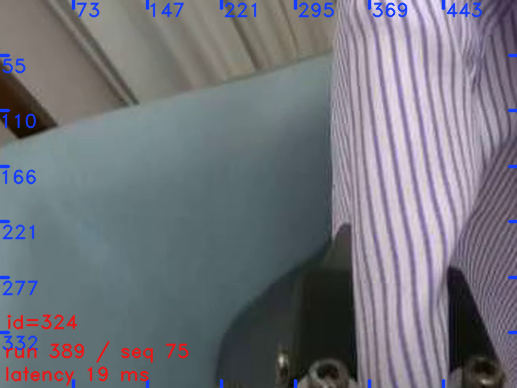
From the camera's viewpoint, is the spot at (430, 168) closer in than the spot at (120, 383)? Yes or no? Yes.
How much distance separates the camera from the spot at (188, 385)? The camera is 0.74 meters from the spot at (188, 385).
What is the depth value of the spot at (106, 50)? It's about 1.14 meters away.
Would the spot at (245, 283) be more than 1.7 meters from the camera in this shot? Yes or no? No.
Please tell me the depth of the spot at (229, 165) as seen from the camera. Depth: 0.66 meters.
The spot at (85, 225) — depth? Maybe 0.66 meters.
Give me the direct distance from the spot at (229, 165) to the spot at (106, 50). Estimated: 0.59 meters.
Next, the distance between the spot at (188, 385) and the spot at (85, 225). My estimate is 0.23 meters.
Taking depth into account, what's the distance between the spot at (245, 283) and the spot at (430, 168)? About 0.68 meters apart.
